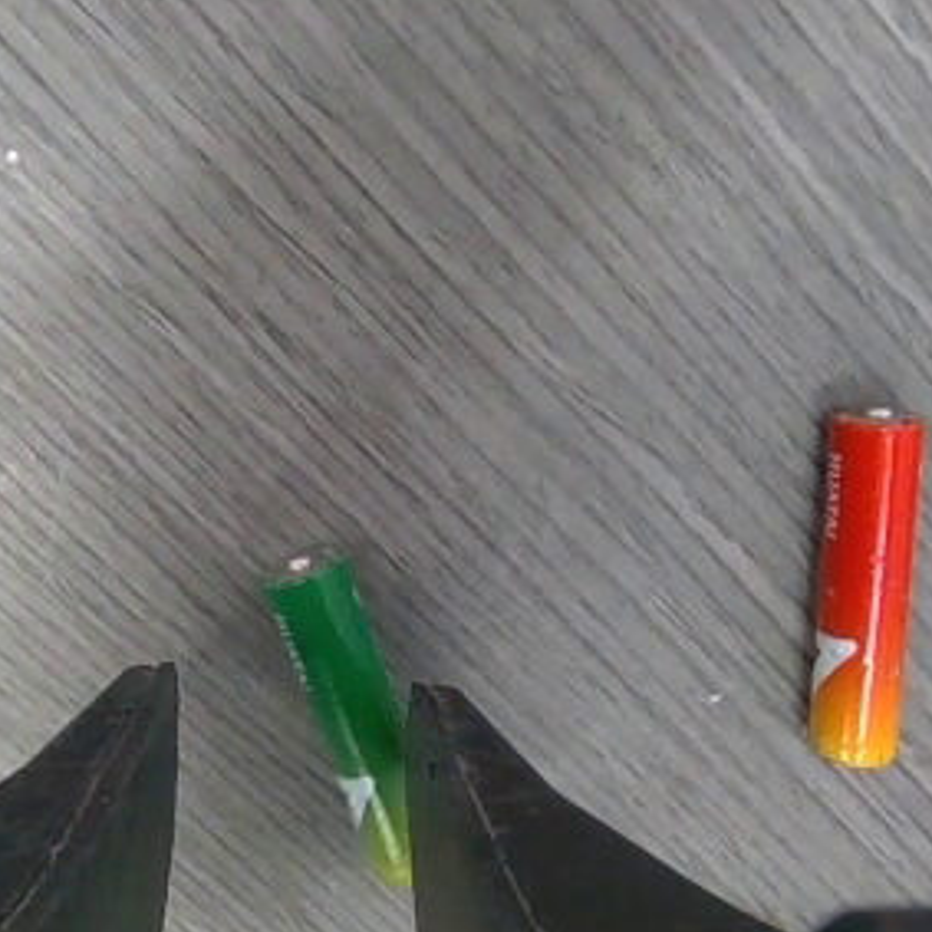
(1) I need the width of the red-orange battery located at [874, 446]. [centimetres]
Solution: 1.0 cm
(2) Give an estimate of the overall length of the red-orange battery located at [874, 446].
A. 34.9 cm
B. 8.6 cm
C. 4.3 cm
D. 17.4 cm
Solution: C
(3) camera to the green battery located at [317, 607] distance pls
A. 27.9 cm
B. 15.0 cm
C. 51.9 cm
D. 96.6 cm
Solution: B
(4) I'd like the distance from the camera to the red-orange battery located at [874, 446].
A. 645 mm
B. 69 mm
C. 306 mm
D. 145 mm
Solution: D
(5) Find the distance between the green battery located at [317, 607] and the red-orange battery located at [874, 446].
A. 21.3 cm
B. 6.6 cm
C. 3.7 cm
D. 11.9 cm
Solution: B
